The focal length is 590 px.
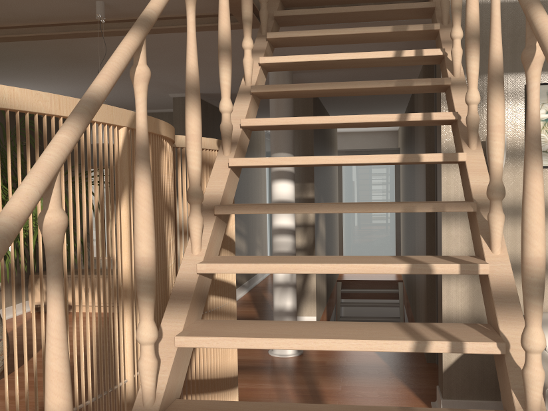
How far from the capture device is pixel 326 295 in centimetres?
720

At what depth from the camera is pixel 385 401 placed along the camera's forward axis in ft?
12.6

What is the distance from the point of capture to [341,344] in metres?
1.52

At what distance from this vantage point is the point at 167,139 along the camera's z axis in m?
2.08

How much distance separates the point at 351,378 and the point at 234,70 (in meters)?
2.64

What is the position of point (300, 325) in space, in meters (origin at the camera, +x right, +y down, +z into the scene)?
(0.08, 0.34, 1.69)

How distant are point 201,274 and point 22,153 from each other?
2.97 m

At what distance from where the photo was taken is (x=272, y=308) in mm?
6988

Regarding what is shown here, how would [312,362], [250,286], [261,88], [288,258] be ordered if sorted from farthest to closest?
[250,286], [312,362], [261,88], [288,258]

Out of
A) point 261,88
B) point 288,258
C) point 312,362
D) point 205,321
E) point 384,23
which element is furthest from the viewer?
point 312,362

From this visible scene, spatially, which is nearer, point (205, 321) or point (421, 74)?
point (205, 321)

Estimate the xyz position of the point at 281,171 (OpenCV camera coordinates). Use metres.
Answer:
(0.06, -0.28, 4.93)

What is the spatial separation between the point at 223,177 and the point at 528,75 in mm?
1174

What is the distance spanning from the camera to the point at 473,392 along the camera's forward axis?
11.5 feet

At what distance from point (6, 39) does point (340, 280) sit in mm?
6266

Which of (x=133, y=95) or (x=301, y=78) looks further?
(x=133, y=95)

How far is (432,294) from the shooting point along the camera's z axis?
464cm

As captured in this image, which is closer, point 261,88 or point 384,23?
point 261,88

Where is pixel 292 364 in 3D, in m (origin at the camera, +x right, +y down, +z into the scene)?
(0.15, 1.28, 4.73)

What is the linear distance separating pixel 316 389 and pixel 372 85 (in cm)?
241

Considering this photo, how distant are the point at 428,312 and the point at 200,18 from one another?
2.79 meters

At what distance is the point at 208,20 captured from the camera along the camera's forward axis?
3643 mm

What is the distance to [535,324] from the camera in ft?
4.31
